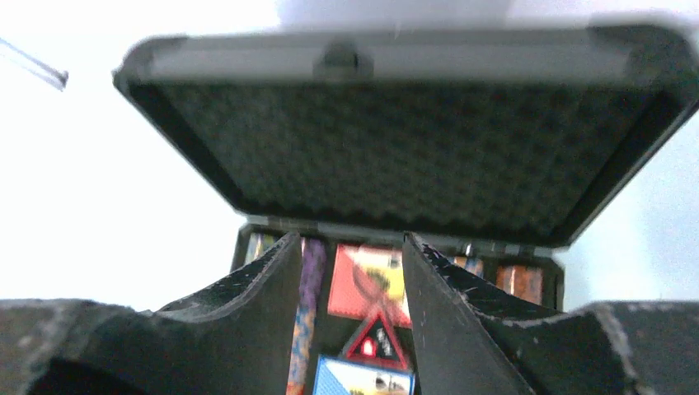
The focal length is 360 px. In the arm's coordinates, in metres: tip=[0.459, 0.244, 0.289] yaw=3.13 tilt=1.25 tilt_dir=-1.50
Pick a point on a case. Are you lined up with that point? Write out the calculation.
Case: at (464, 136)
Going straight down, the gripper lands at: (412, 295)
Gap right in the picture ~ 0.058 m
Gap up in the picture ~ 0.087 m
Picture right, in the arm's axes = (cos(yaw), sin(yaw)) = (cos(3.13), sin(3.13)) = (-1.000, 0.012)
Picture up, in the arm's axes = (-sin(yaw), cos(yaw)) = (-0.012, -1.000)
Move = gap right * picture right + gap up * picture up = 0.058 * (-1.000, 0.012) + 0.087 * (-0.012, -1.000) = (-0.059, -0.086) m
New position = tip + move = (0.459, 0.244) + (-0.059, -0.086) = (0.400, 0.158) m
Distance to move = sqrt((-0.059)**2 + (-0.086)**2) = 0.104 m
Lined up (within 0.02 m)? 0.104 >= 0.02, so no
